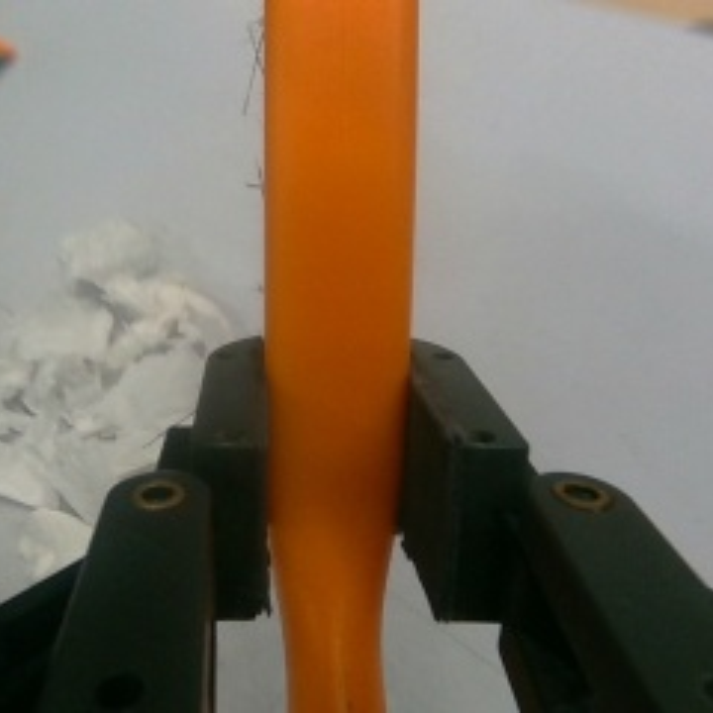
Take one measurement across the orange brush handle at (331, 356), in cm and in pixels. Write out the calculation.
Real size ≈ 2.0 cm
Edge pixels: (268, 356), (408, 356)
Apparent size = 408 - 268 = 140 px
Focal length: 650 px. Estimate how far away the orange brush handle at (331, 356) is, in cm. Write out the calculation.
Depth = focal length * real size / apparent size = 650 * 2.0 / 140 = 9.3 cm
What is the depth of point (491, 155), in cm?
28.4
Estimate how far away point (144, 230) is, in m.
0.296
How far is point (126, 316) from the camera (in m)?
0.271
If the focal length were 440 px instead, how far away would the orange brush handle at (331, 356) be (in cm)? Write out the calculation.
Depth = focal length * real size / apparent size = 440 * 2.0 / 140 = 6.3 cm
